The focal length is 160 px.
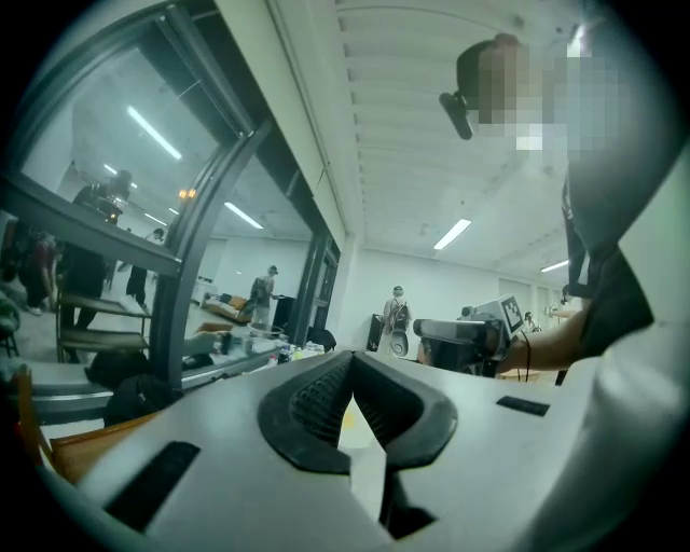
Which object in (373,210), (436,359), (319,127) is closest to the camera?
(436,359)

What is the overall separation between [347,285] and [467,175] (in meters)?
2.671

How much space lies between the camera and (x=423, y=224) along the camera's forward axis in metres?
2.933

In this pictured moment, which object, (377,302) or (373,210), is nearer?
(373,210)

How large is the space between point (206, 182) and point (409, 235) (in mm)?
3567

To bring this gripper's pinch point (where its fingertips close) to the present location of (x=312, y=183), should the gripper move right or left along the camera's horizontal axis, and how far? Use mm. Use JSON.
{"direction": "left", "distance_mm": 358}

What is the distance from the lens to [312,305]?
221.6 centimetres

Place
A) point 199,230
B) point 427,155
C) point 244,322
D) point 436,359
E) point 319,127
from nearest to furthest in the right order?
point 436,359 → point 199,230 → point 319,127 → point 427,155 → point 244,322

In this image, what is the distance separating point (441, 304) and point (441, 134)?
139.09 inches

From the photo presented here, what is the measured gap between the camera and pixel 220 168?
58.7 centimetres

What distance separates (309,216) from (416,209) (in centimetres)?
179.7

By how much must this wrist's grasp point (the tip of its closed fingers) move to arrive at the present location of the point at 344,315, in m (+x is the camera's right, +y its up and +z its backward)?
(-0.086, -0.814, -3.180)

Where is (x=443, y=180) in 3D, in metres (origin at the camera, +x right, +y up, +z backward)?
(1.287, 1.257, -1.836)

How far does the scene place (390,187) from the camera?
223.7 centimetres

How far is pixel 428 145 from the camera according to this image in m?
1.417

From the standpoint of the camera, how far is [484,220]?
7.396 ft

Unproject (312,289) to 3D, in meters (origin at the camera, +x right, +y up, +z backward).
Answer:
(-0.507, -0.225, -2.242)

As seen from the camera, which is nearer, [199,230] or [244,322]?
[199,230]

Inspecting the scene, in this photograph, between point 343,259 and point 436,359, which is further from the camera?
point 343,259

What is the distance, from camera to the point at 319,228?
2329 mm

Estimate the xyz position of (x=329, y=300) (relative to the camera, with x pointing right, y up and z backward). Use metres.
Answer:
(-0.359, -0.512, -3.052)

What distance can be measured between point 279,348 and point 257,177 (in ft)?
9.239

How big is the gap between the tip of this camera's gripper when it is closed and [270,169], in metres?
1.641

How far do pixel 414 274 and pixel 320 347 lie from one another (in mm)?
2906

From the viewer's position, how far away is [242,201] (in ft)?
10.513

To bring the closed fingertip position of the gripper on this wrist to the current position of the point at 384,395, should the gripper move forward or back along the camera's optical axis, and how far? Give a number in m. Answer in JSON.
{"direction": "back", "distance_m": 0.035}

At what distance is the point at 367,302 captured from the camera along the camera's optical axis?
12.505 ft
